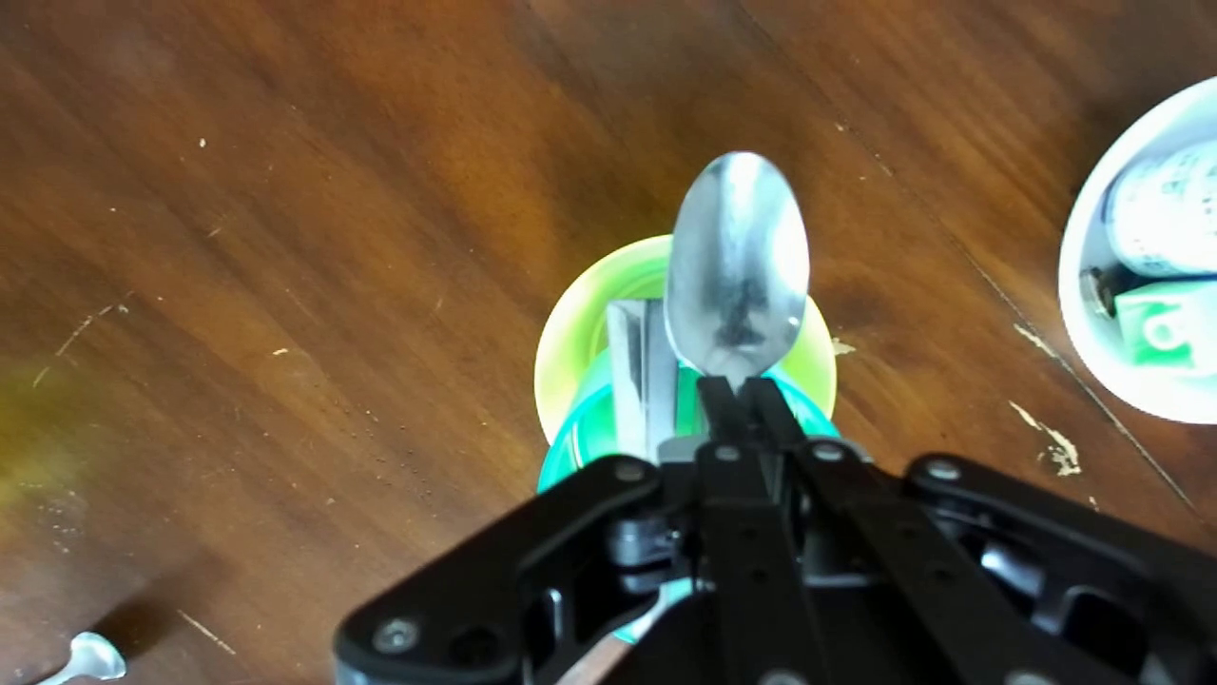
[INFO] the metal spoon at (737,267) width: 1.3 inches
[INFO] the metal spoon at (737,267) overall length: 2.0 inches
